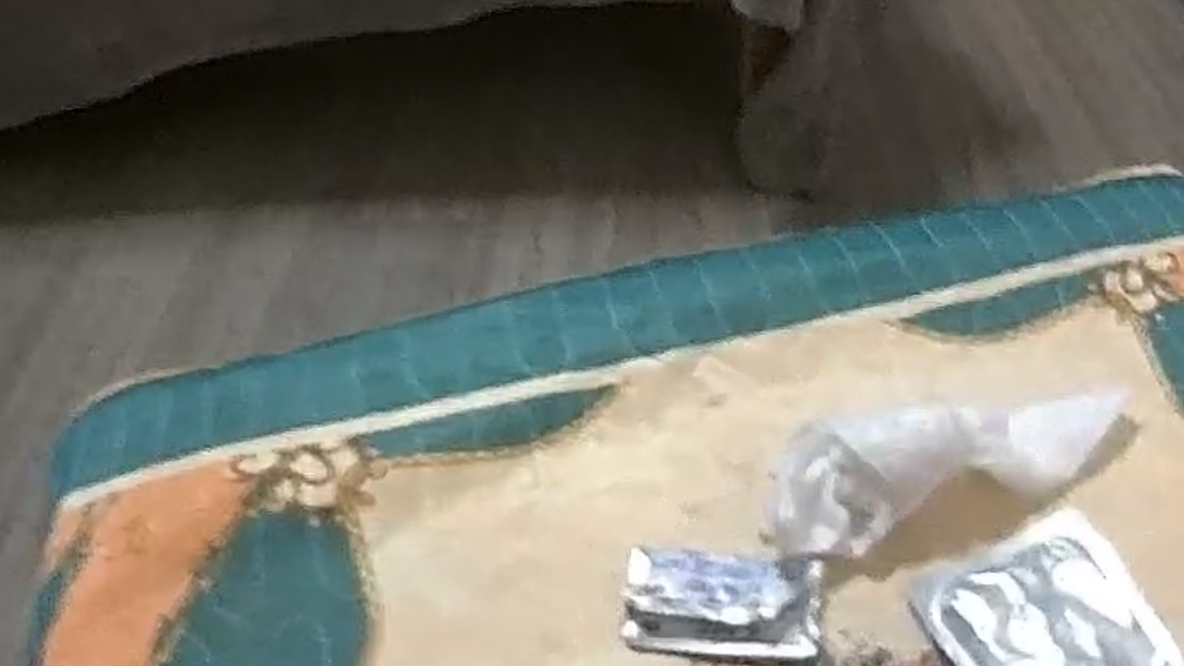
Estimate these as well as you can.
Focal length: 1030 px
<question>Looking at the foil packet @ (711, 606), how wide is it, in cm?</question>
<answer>3.2</answer>
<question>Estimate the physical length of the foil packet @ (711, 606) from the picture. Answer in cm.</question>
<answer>5.8</answer>
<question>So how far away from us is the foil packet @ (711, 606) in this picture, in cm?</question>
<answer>29.2</answer>
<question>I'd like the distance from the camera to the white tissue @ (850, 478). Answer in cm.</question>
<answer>30.3</answer>
